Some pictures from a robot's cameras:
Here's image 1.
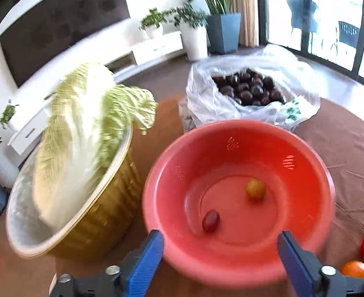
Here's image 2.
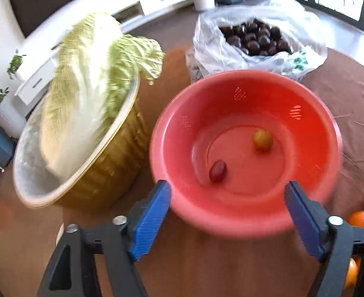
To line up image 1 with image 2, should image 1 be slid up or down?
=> up
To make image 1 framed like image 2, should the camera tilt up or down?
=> down
